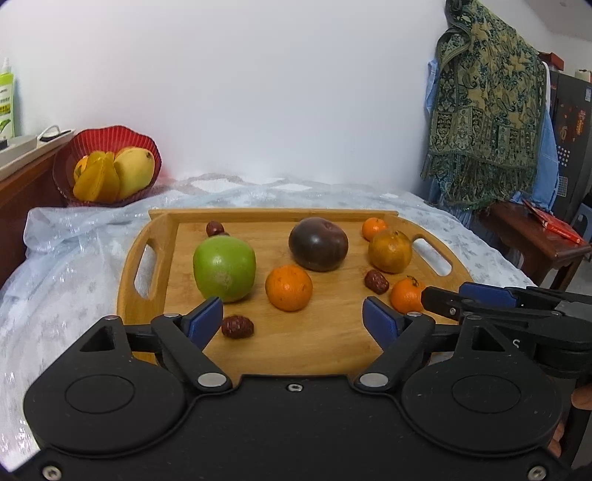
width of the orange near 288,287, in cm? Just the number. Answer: 4.1
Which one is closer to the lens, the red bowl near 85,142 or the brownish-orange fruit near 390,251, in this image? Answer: brownish-orange fruit
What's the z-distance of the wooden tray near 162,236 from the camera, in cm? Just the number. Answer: 29.7
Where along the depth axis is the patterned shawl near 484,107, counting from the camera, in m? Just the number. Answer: 0.591
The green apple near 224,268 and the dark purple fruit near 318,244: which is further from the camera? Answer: dark purple fruit
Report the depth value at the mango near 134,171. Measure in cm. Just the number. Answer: 39.2
